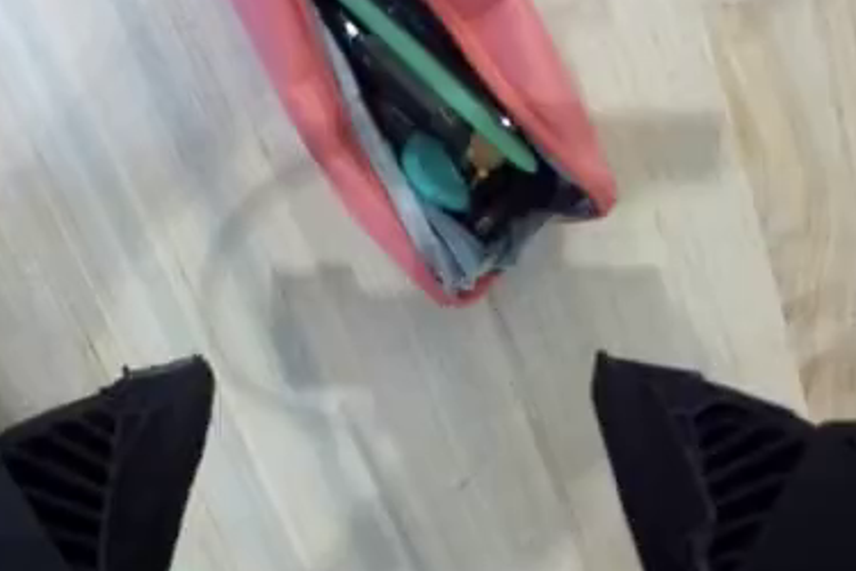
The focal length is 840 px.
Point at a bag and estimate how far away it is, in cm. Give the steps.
Pixel: (400, 39)
Opposite edges: (300, 131), (530, 7)
Apparent size = sqrt((530 - 300)^2 + (131 - 7)^2) = 261 px
Real size: about 9.9 cm
Distance from the camera = focal length * real size / apparent size = 840 * 9.9 / 261 = 31.9 cm
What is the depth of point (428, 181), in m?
0.368
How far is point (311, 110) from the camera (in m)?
0.321
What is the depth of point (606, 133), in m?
0.393
